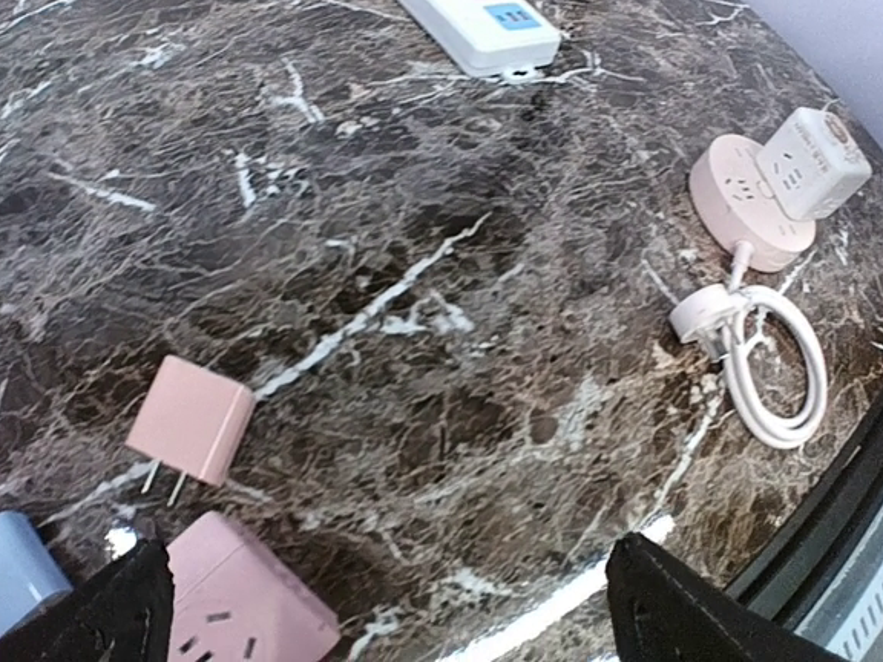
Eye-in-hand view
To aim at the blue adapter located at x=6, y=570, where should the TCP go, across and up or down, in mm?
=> left by 156; down by 78
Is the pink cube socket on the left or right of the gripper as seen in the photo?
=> left
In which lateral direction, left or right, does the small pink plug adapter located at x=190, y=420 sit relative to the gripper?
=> left
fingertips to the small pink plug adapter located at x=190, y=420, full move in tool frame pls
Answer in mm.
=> left by 79; down by 36; forward by 94
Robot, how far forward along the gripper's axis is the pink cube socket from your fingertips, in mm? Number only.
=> 23
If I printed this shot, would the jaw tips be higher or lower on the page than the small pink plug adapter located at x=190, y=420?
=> lower
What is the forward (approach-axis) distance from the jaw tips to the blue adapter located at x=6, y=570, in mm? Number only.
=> 33
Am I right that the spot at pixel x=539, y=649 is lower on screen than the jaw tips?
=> yes
